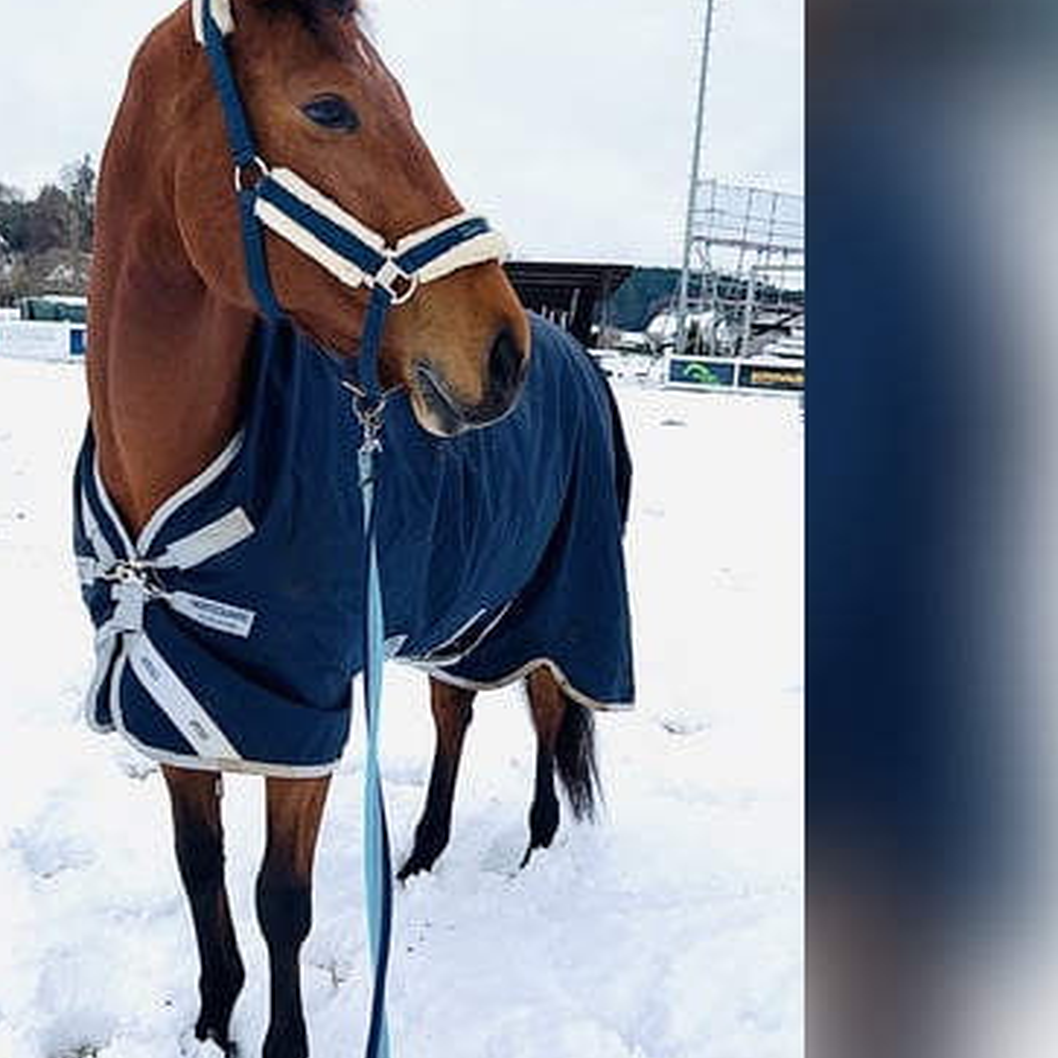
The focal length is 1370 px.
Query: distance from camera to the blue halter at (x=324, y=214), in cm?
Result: ~201.9 cm
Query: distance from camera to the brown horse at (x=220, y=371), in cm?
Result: ~239.1 cm
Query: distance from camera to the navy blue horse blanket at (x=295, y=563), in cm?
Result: ~241.8 cm
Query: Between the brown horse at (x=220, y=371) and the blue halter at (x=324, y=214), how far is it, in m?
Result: ~0.458 m
